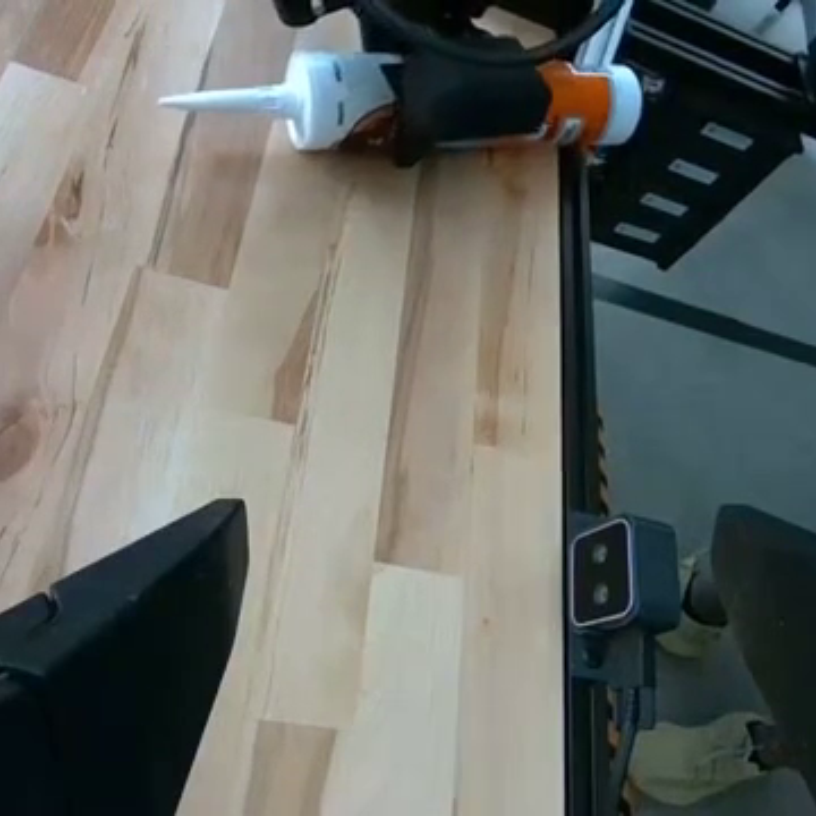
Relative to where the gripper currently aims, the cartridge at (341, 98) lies 5.8 cm left and 8.0 cm up.
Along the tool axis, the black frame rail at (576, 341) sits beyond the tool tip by 32.4 cm.
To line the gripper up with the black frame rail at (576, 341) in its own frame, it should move 7.4 cm right and 5.1 cm down.
